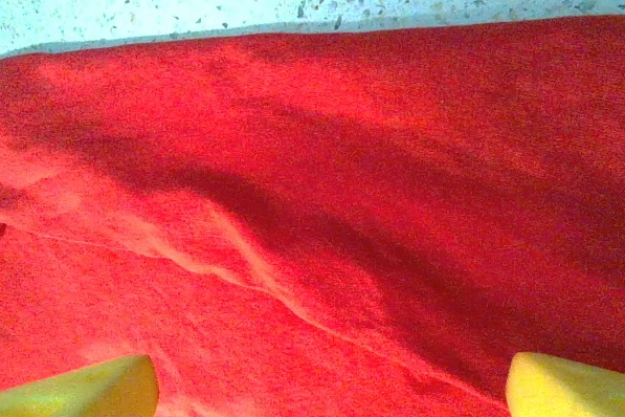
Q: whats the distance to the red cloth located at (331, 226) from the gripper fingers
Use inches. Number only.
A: 2.5
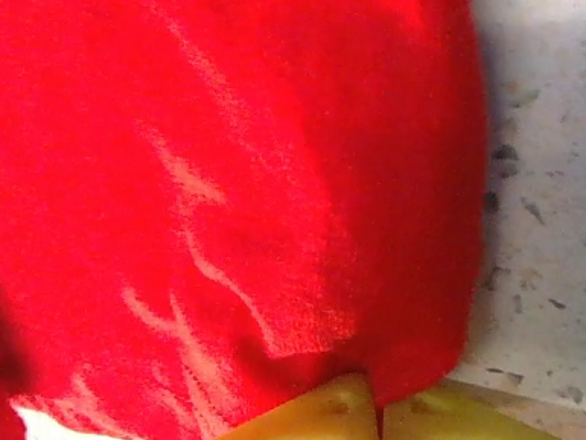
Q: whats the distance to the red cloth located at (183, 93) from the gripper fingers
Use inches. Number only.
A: 2.2
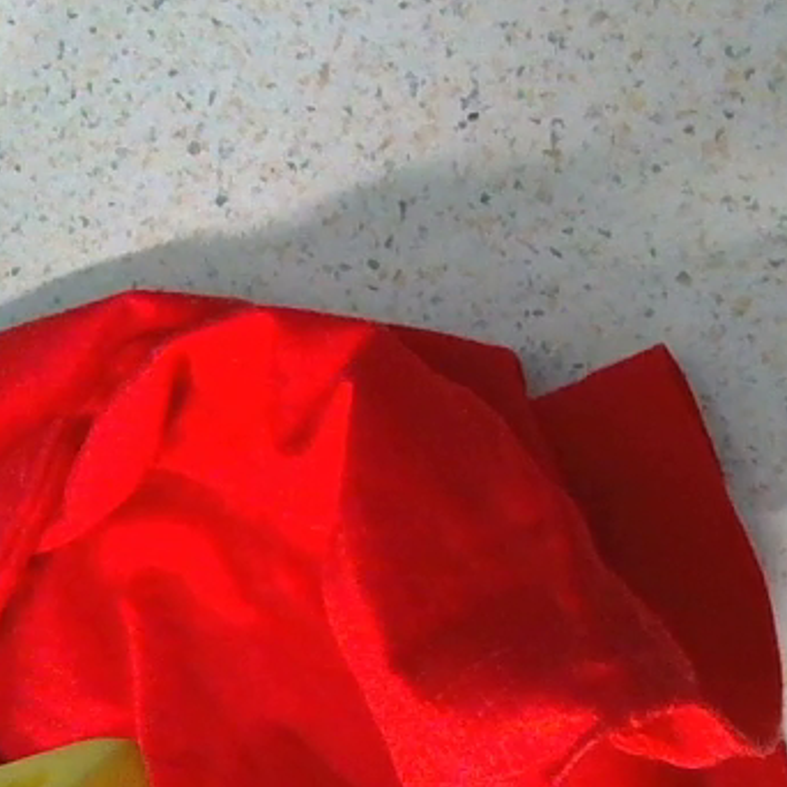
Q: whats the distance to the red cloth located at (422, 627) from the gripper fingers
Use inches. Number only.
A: 1.8
